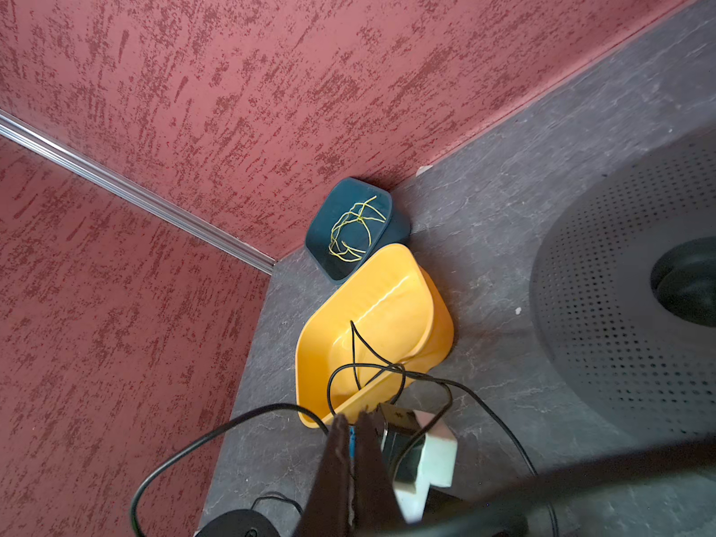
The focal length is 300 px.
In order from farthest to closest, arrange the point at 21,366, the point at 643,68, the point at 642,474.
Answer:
the point at 21,366
the point at 643,68
the point at 642,474

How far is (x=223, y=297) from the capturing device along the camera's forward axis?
0.83m

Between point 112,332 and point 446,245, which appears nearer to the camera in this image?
point 446,245

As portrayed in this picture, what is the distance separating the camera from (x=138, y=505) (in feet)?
1.97

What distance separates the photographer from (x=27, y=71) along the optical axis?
0.50 m

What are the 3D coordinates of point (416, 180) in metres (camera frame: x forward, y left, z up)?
(0.553, -0.106, 0.152)

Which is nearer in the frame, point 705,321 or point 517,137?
point 705,321

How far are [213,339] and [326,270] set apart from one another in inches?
17.43

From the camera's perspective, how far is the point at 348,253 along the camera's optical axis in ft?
1.89

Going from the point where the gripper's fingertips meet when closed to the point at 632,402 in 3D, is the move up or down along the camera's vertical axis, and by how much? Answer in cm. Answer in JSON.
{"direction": "down", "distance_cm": 2.6}

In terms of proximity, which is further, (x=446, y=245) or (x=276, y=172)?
(x=276, y=172)

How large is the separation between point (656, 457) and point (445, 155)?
50.8cm

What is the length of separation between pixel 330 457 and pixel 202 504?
0.82 m

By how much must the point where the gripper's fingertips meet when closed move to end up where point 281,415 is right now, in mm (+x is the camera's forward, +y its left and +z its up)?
(466, 138, -206)

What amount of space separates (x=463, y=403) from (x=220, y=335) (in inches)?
26.46

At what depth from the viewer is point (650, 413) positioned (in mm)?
181

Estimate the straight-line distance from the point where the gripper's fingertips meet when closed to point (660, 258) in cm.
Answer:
24.0

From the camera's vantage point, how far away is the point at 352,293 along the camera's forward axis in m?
0.47

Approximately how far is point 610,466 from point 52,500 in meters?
0.82

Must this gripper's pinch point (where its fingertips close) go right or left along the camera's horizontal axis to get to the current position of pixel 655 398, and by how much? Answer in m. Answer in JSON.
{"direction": "right", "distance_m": 0.175}

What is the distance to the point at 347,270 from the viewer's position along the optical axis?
57.0 cm

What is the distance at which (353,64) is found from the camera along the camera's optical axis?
43.5 centimetres

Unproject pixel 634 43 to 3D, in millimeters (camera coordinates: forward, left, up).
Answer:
(352, -317, 243)

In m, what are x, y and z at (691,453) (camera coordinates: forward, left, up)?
(0.072, -0.075, -0.039)

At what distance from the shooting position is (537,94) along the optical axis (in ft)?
1.41

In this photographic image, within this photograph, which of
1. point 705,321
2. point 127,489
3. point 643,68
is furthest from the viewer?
point 127,489

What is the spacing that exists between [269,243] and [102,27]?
532 mm
